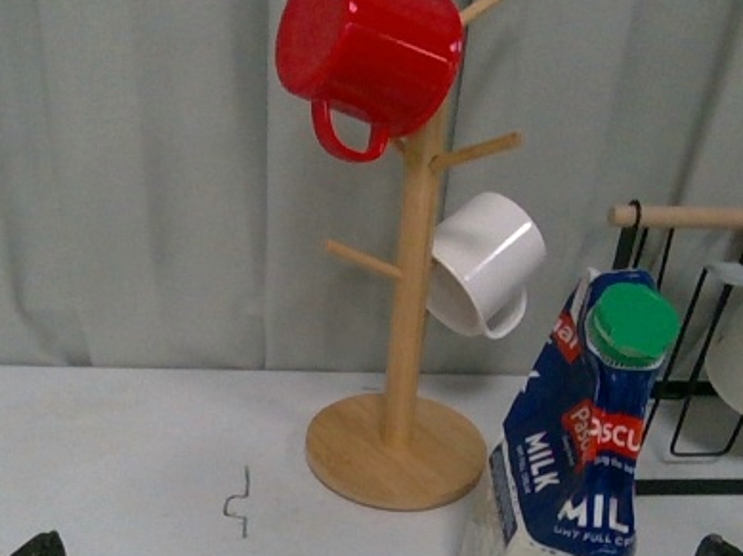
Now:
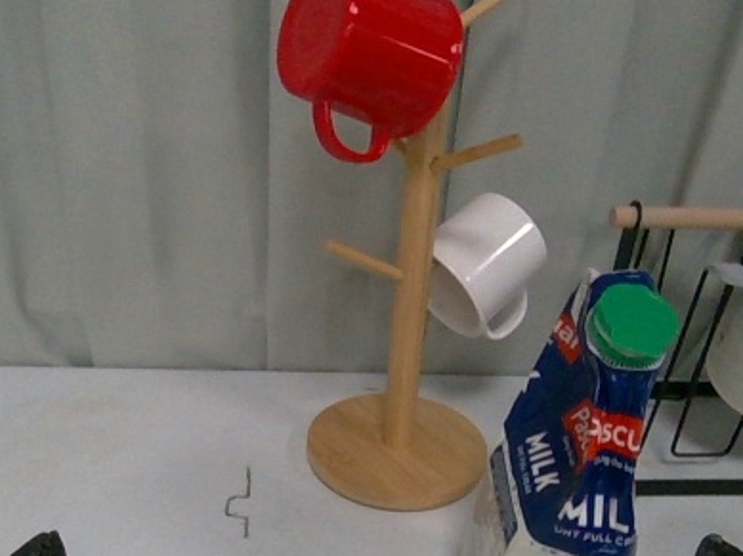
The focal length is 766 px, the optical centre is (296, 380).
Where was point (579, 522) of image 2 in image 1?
[579, 522]
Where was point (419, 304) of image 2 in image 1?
[418, 304]
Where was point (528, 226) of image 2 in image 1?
[527, 225]
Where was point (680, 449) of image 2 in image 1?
[680, 449]
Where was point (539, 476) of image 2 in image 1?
[538, 476]
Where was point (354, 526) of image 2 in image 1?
[353, 526]
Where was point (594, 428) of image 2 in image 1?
[594, 428]
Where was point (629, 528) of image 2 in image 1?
[628, 528]
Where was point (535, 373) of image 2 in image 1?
[534, 373]
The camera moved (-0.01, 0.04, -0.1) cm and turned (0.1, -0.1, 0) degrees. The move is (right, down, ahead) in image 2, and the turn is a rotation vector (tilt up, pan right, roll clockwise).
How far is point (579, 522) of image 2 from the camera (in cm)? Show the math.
Match in image 1: (579, 522)
Lens distortion: small
Corrected for the turn = (579, 522) rotated by (-0.1, 0.1, 0) degrees = (581, 523)
Shift in x = 581 - 579 = 2 px, too small to triangulate
Depth ~ 29.8 cm
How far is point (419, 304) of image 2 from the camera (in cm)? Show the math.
Match in image 1: (418, 304)
Lens distortion: small
Corrected for the turn = (418, 304) rotated by (-0.1, 0.1, 0) degrees = (419, 305)
Shift in y = 305 - 304 = 1 px, too small to triangulate
Depth ~ 46.9 cm
